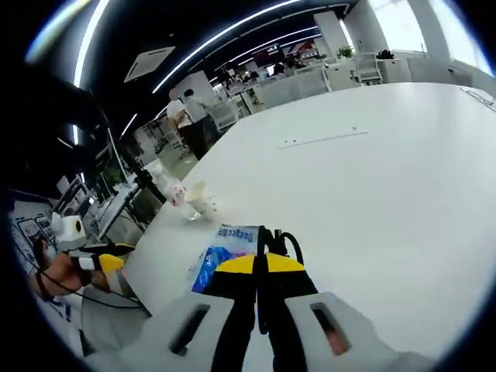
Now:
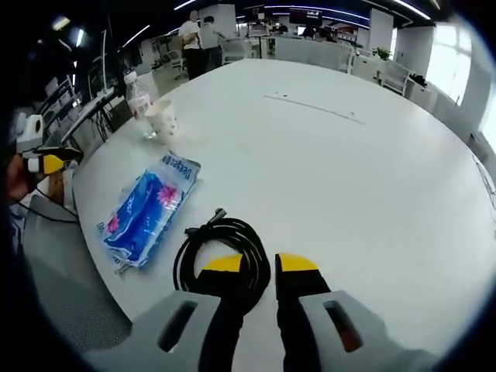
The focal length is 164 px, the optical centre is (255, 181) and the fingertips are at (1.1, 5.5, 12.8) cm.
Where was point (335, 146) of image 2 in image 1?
[354, 164]
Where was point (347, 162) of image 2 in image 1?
[369, 172]
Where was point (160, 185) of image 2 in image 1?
[229, 254]
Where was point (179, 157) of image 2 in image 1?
[235, 227]
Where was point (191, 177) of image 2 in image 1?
[254, 239]
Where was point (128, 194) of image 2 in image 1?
[197, 272]
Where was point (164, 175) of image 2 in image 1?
[230, 245]
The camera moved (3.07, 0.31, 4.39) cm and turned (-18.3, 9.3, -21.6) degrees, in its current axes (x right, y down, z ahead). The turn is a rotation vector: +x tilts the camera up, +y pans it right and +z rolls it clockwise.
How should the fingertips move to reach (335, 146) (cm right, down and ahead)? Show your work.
In image 1: (354, 164)
Lens distortion: too large to triangulate
Depth ≈ 28.0 cm
Right of the camera ≈ 15.1 cm
Down from the camera ≈ -6.8 cm
Offset = (right, down, depth) - fingertips = (15.1, -6.8, 28.0) - (1.1, 5.5, 12.8) = (14.0, -12.3, 15.2) cm
Would closing now pinch that exact spot? no
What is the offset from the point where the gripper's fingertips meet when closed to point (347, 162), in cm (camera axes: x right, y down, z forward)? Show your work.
In image 1: (369, 172)
Lens distortion: too large to triangulate
Depth ≈ 25.4 cm
Right of the camera ≈ 16.1 cm
Down from the camera ≈ -3.4 cm
Offset = (right, down, depth) - fingertips = (16.1, -3.4, 25.4) - (1.1, 5.5, 12.8) = (15.0, -8.9, 12.6) cm
Would closing now pinch that exact spot? no
